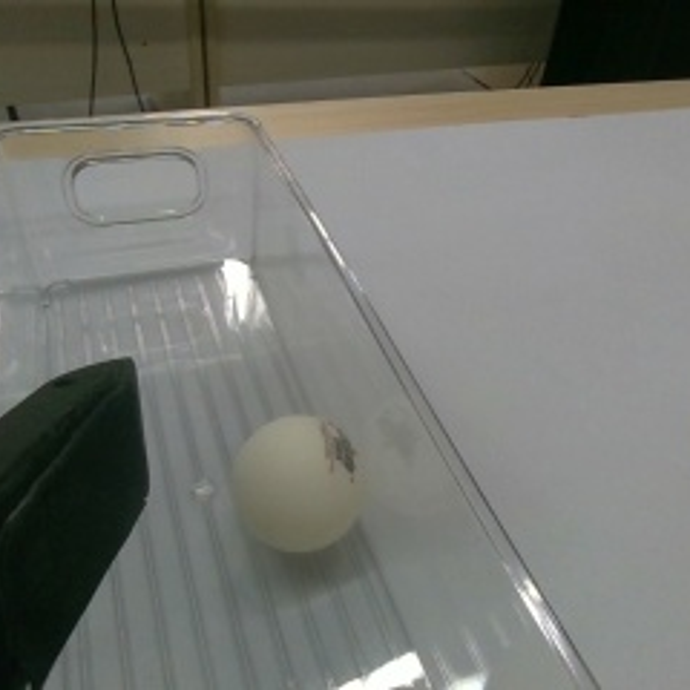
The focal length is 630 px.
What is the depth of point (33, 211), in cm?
26.5
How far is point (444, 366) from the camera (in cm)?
26.9
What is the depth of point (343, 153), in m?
0.40
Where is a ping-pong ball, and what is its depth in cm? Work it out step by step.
Pixel: (297, 487)
Edges: (297, 418), (297, 550)
Apparent size = 550 - 418 = 132 px
Physical size ≈ 3.7 cm
Distance = focal length · physical size / apparent size = 630 · 3.7 / 132 = 17.7 cm
